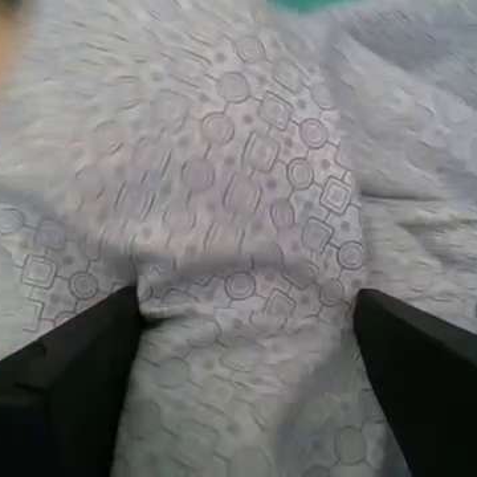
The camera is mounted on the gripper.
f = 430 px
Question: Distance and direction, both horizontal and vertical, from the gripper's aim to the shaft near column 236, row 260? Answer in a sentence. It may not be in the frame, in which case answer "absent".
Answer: absent

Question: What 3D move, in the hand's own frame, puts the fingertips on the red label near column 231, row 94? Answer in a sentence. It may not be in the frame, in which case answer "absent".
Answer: absent

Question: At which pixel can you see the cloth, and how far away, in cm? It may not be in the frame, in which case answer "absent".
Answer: column 247, row 284, 10.4 cm

